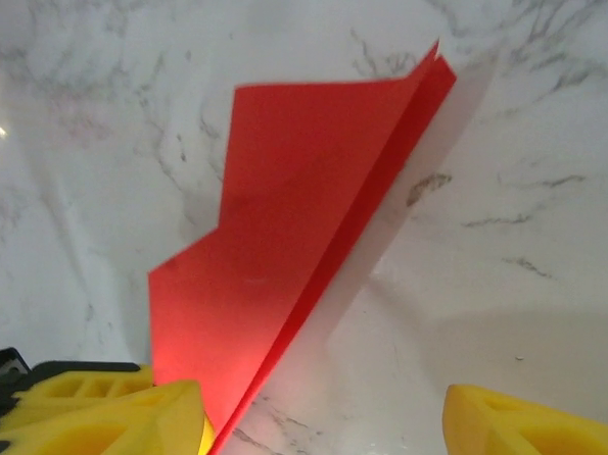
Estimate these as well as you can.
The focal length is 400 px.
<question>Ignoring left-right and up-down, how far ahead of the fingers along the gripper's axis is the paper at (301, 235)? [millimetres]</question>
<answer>45 millimetres.</answer>
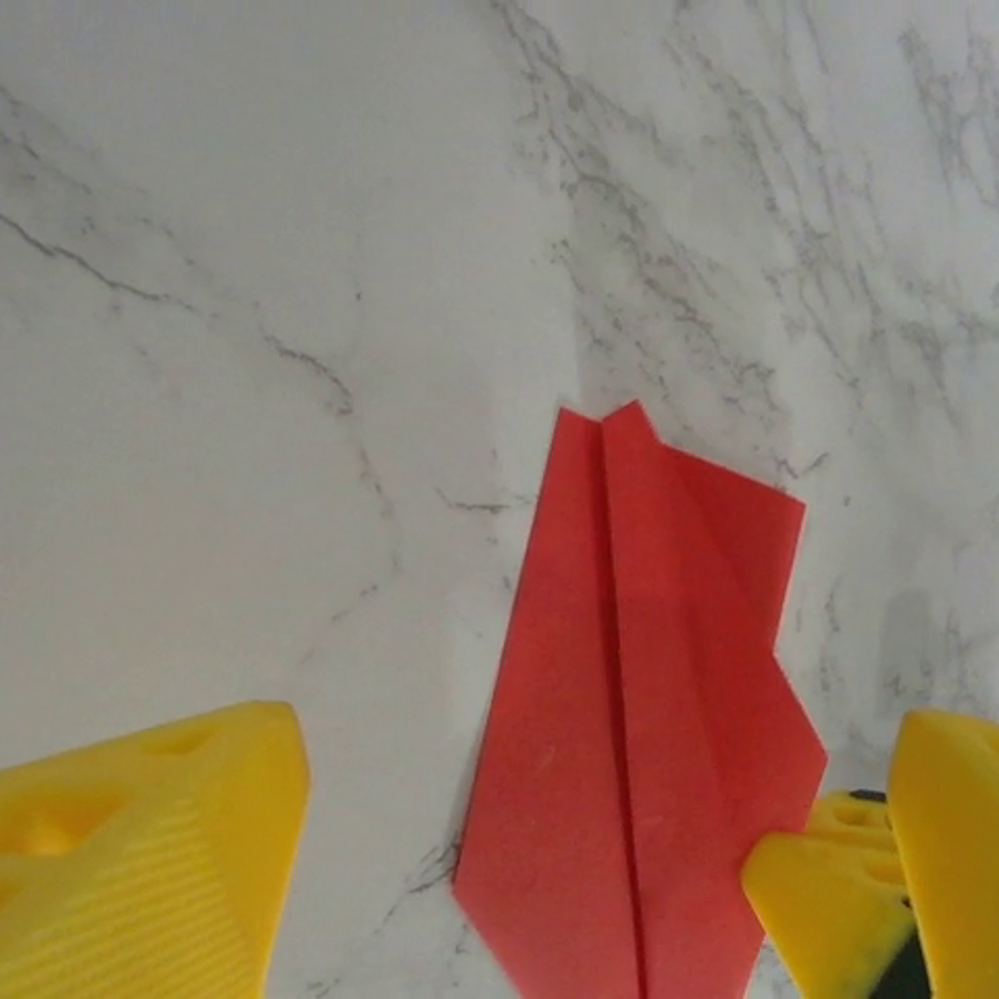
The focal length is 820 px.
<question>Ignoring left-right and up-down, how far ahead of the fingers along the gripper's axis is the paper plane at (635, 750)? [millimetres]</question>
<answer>68 millimetres.</answer>
